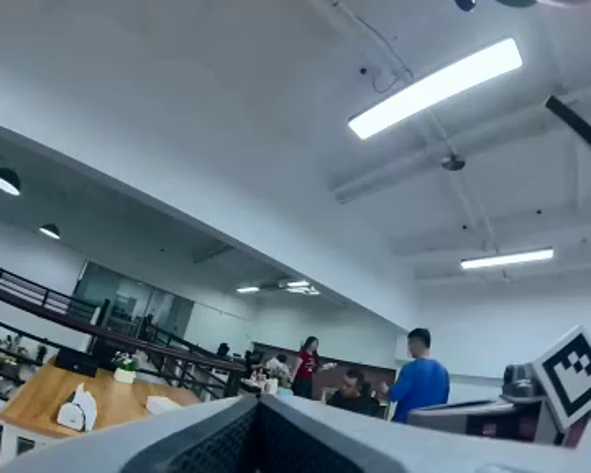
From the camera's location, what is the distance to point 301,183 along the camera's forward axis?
3226 mm

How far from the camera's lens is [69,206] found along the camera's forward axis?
4923 mm

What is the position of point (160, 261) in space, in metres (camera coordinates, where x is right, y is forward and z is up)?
(-3.574, 5.959, -0.607)

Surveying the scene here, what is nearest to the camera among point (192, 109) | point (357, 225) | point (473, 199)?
point (192, 109)

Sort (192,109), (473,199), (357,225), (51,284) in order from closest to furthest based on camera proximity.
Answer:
(192,109)
(473,199)
(357,225)
(51,284)

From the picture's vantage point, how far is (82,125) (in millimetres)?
1642

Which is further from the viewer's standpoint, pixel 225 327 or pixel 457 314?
pixel 225 327

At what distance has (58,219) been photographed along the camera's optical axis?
4682mm

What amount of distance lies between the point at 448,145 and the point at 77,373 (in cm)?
304.3

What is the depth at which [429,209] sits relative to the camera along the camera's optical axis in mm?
3504

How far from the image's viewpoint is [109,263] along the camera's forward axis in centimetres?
514.5

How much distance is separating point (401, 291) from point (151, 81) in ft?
15.847

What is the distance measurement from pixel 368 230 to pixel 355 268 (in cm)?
76.6

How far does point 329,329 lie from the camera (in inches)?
238.00

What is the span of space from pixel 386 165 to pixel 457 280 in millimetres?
2932

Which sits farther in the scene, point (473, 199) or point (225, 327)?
point (225, 327)

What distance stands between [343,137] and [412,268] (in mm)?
3194

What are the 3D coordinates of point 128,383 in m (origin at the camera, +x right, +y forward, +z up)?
(-1.019, 1.152, -0.894)

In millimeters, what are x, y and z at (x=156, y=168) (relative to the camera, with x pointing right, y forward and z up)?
(-1219, 2022, 649)

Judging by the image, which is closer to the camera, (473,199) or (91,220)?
(473,199)

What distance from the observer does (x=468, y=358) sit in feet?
12.226

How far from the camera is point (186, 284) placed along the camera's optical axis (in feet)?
20.728

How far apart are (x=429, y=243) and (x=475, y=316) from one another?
1.666 metres
